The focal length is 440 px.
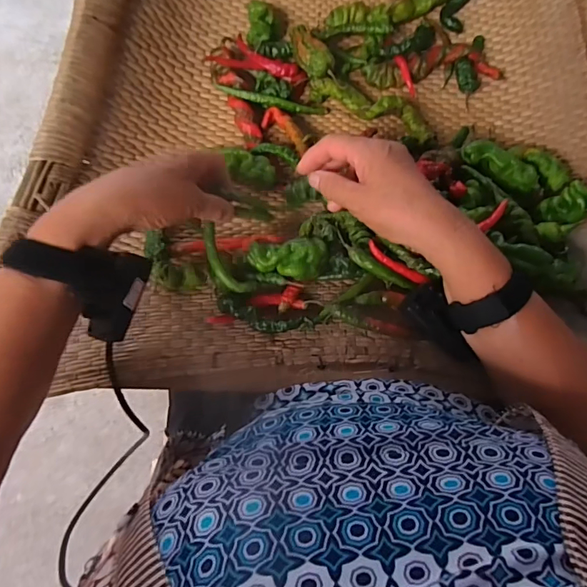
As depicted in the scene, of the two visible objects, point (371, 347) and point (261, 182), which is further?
point (261, 182)

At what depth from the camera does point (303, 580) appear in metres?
0.21

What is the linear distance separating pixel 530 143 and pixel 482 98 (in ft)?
0.29

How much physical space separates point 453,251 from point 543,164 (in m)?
0.23

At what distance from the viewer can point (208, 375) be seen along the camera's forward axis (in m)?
0.38

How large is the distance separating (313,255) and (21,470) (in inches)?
28.30

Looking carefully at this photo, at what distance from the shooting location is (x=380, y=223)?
1.087ft

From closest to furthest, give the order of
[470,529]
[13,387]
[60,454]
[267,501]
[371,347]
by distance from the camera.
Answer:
[470,529] → [267,501] → [13,387] → [371,347] → [60,454]

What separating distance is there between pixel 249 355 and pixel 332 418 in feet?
0.40

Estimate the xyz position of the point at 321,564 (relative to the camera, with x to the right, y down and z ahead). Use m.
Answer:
(0.014, 0.121, 0.212)

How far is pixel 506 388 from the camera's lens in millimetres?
345

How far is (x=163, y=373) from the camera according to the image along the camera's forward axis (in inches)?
15.08

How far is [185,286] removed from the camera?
42.2 cm

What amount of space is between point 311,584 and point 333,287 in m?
0.27

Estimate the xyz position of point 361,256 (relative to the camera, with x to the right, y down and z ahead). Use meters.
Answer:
(0.064, -0.035, 0.402)

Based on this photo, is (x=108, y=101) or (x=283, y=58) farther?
(x=283, y=58)

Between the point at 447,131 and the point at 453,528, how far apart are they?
1.443 feet

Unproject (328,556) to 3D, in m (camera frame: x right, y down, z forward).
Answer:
(0.018, 0.119, 0.214)

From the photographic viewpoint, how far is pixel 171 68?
0.52 metres

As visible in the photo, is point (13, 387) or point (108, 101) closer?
point (13, 387)

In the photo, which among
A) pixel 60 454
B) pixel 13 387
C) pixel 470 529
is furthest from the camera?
pixel 60 454

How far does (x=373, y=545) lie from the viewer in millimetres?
214

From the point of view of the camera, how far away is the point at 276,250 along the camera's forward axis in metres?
0.41
